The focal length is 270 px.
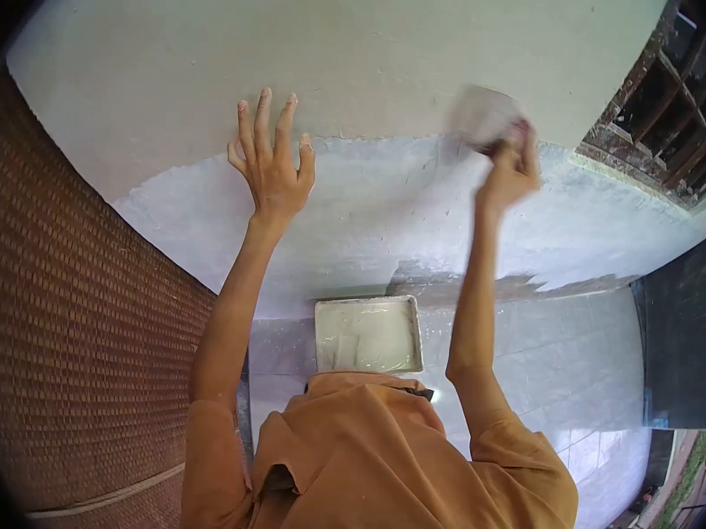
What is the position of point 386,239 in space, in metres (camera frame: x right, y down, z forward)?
(0.081, -0.062, 0.656)

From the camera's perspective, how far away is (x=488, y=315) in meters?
0.332

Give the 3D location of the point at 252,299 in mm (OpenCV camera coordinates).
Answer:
(-122, 42, 313)

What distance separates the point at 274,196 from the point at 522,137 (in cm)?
32.0

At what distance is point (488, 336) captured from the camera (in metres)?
0.334

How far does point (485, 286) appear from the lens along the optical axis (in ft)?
1.076

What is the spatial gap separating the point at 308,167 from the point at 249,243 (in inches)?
4.63

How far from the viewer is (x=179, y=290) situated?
0.848 m

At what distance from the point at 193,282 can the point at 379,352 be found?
0.754 meters

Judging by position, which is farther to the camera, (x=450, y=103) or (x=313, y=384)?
(x=313, y=384)

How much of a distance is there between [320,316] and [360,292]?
259 millimetres

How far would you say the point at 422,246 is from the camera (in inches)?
27.86

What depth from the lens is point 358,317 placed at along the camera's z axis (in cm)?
94.2

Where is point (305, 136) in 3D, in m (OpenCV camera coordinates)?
(-0.060, -0.159, 0.305)

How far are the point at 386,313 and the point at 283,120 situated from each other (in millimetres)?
788

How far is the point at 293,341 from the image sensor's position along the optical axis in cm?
137.1

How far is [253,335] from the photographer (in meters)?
1.326

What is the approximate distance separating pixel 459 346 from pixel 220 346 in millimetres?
319

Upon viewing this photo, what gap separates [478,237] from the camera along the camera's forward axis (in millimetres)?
325
